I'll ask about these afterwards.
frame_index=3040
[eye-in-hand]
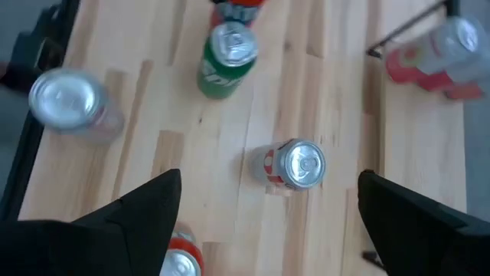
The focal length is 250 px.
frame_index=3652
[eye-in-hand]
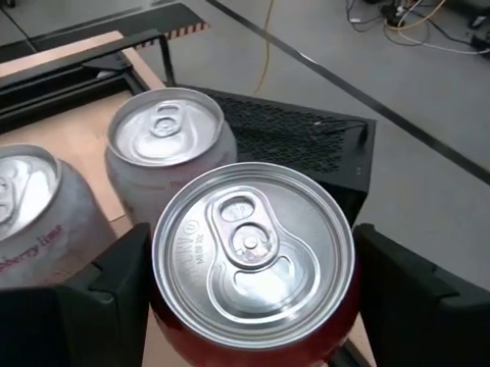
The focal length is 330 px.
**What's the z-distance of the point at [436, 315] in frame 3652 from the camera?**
6.6 cm

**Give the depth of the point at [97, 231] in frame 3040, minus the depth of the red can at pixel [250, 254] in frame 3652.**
-3.1 cm

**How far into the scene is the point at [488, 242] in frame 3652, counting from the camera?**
124.9 cm

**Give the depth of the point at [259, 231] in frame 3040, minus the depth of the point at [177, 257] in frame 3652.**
29.9 cm

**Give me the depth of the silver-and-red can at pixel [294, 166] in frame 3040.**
29.0 cm

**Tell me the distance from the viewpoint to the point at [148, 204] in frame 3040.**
7.5 cm

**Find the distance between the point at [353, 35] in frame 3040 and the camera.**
49.8 cm

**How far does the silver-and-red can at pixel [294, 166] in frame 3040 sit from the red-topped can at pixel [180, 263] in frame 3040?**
15.7 cm

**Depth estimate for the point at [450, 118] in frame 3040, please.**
48.4 cm

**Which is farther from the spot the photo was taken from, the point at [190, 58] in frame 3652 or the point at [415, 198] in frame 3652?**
the point at [190, 58] in frame 3652

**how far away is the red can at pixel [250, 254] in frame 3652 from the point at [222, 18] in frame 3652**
268.2 cm

